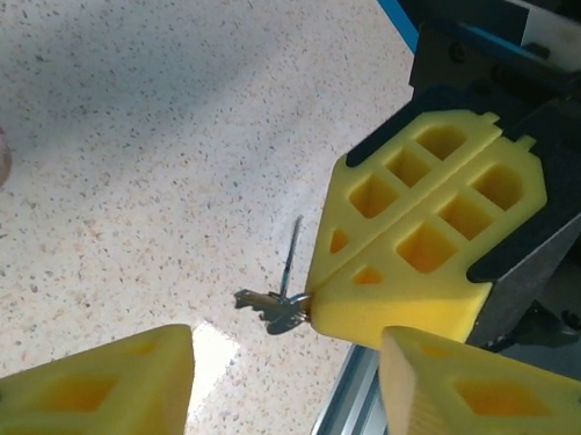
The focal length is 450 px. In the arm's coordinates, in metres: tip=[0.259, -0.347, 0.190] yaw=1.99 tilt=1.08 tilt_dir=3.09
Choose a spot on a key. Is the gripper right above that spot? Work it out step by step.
Key: pixel (276, 306)
Spot straight below the gripper: (53, 368)
Gap right in the picture ≈ 0.007 m
Gap up in the picture ≈ 0.011 m
Picture right, in the arm's axes = (cos(yaw), sin(yaw)) = (cos(1.99), sin(1.99)) = (-0.407, 0.913)
Picture up, in the arm's axes = (-sin(yaw), cos(yaw)) = (-0.913, -0.407)
Move = gap right × picture right + gap up × picture up = 0.007 × (-0.407, 0.913) + 0.011 × (-0.913, -0.407) = (-0.013, 0.002) m
Goal = tip + move = (0.259, -0.347) + (-0.013, 0.002) = (0.246, -0.345) m
Length of the move = √((-0.013)² + 0.002²) = 0.013 m
Lined up (within 0.02 m)? 0.013 < 0.02, so yes
